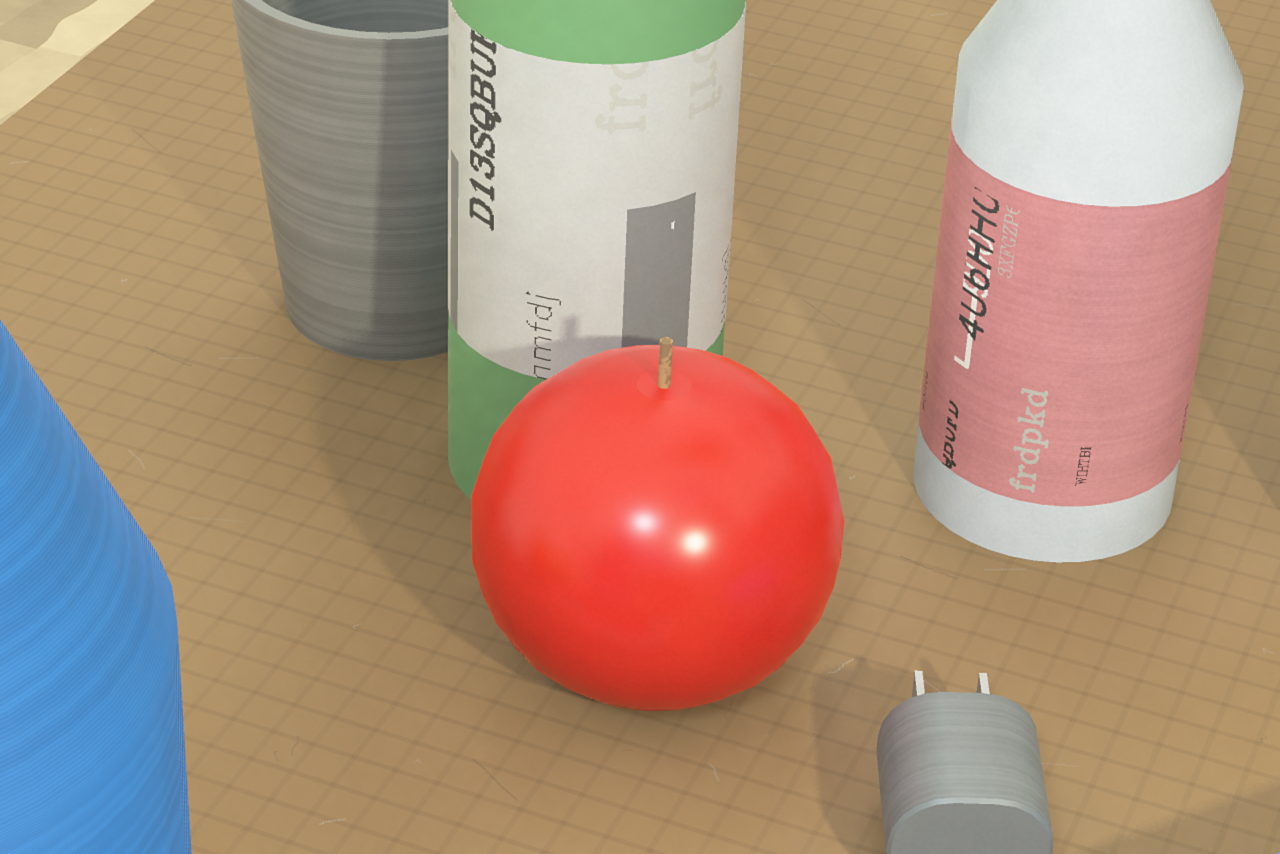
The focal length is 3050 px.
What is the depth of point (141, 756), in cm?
32.2
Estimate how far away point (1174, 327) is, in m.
0.630
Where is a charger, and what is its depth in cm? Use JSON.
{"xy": [962, 775], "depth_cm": 55.9}
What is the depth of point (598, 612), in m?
0.573
